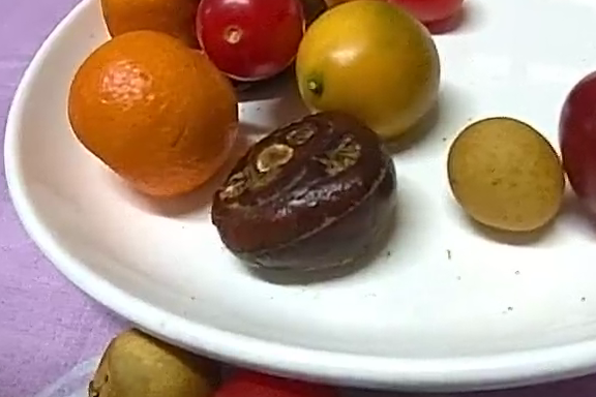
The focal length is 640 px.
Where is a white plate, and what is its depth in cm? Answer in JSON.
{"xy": [453, 309], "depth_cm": 13.2}
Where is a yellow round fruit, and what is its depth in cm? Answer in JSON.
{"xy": [366, 62], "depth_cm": 14.9}
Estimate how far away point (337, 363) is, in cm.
9.9
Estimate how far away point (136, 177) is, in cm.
16.1
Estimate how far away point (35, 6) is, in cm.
31.8
